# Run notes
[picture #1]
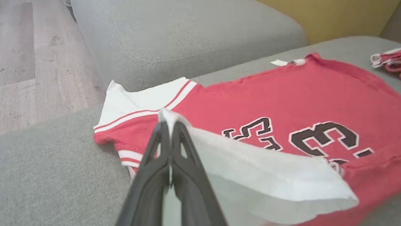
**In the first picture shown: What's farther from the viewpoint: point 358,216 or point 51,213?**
point 358,216

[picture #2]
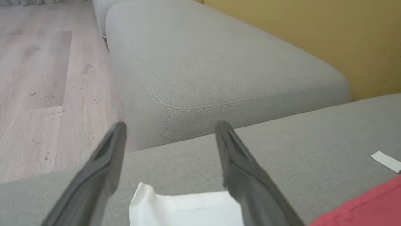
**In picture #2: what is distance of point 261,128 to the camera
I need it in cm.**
about 38.8 centimetres

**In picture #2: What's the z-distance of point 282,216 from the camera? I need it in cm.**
about 7.2 centimetres

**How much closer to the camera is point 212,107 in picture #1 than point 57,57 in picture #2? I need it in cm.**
105.8 centimetres

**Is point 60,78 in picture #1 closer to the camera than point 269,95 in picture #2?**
nope

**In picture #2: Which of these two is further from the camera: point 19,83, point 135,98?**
point 19,83

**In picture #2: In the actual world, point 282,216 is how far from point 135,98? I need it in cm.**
about 52.0 centimetres

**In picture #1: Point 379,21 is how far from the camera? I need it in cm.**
about 77.5 centimetres

